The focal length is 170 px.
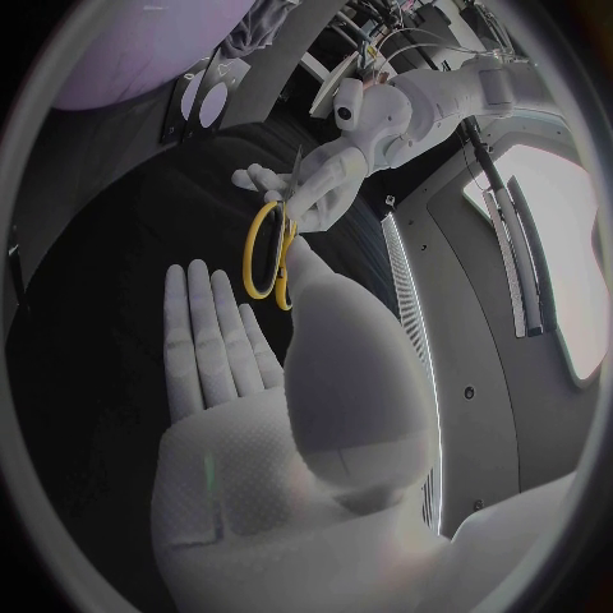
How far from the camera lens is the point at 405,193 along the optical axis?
8.122 feet

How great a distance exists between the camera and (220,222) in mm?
638

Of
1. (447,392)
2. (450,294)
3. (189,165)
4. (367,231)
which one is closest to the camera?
(189,165)

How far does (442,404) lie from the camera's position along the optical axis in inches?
38.74

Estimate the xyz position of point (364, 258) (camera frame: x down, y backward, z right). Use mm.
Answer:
(-357, -1533, 588)

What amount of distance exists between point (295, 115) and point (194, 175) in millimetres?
2315

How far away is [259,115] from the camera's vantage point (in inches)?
16.92

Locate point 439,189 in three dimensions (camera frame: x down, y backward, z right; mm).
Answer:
(-1405, -1867, 2078)

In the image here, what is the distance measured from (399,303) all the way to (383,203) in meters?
1.782

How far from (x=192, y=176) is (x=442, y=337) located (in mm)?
1973

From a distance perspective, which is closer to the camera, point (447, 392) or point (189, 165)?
point (189, 165)

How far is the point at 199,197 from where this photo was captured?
0.607 meters

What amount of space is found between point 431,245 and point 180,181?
2389mm

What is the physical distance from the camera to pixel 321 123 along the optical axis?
2.038 metres

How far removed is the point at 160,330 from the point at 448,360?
178.4 centimetres

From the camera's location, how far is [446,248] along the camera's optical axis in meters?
1.498

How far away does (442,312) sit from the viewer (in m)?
1.300

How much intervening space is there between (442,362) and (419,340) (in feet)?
0.921

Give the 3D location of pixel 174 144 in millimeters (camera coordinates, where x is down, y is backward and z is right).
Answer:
(-241, -212, -239)

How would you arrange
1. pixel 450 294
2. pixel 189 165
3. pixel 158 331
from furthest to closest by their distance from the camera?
1. pixel 450 294
2. pixel 189 165
3. pixel 158 331

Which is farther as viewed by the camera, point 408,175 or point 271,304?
point 408,175

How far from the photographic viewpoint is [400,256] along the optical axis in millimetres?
2044

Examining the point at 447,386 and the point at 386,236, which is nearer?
the point at 447,386
